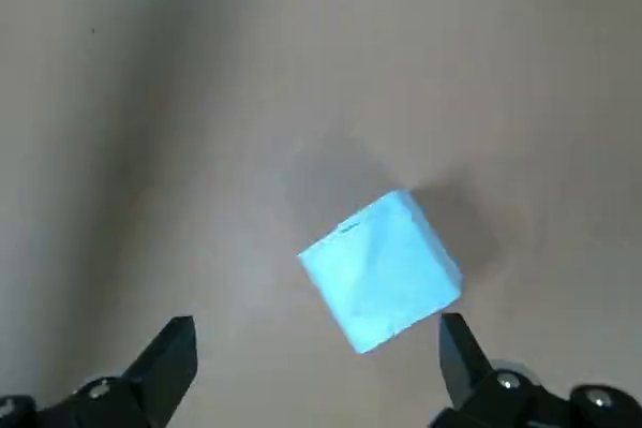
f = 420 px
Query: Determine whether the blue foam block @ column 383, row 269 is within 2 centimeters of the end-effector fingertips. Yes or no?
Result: no
